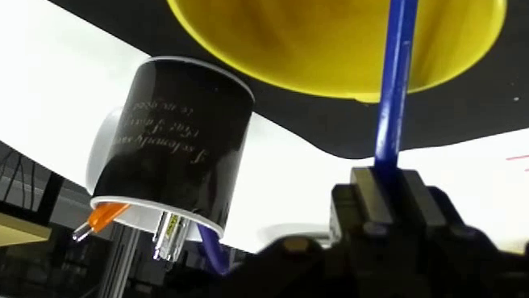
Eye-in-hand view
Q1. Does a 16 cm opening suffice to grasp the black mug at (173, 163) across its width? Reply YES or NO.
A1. YES.

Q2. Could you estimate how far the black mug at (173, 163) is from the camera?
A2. 0.333 m.

